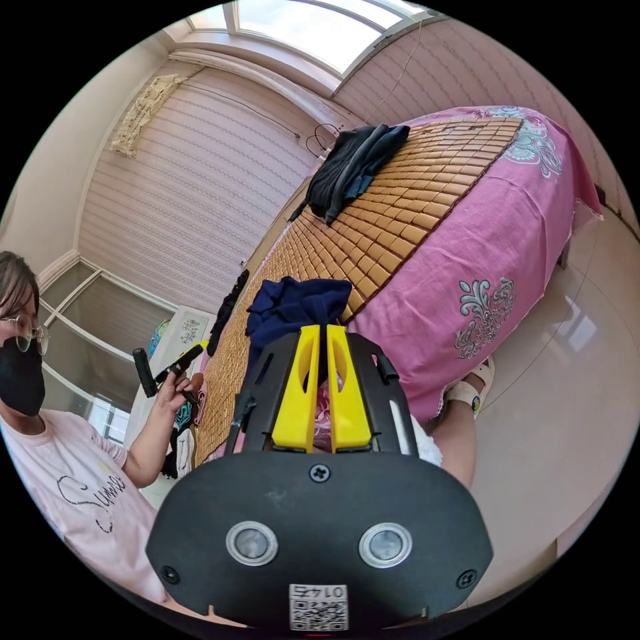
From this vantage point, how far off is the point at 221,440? Roughly 53.8 centimeters.
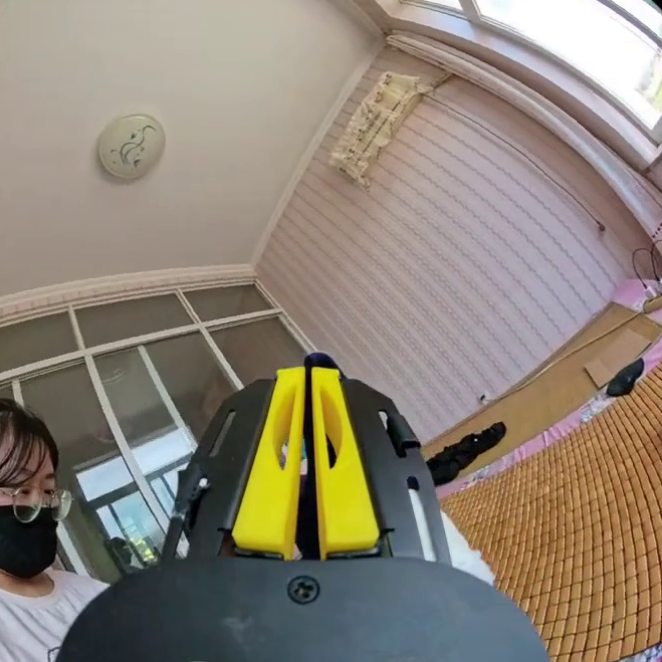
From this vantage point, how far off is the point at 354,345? Roughly 264.1 centimeters.
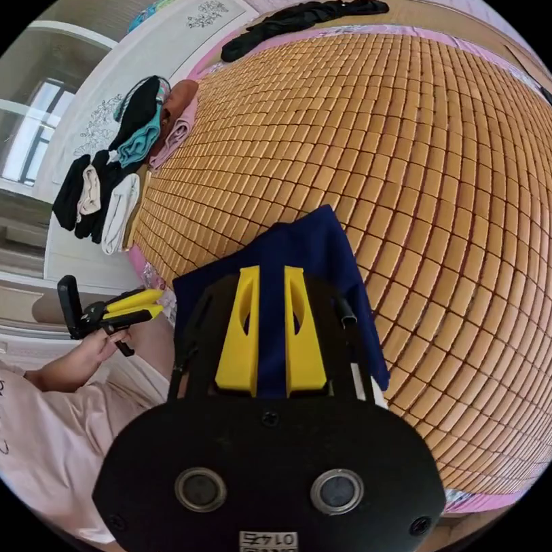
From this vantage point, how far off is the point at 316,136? Roughly 27.0 centimeters.
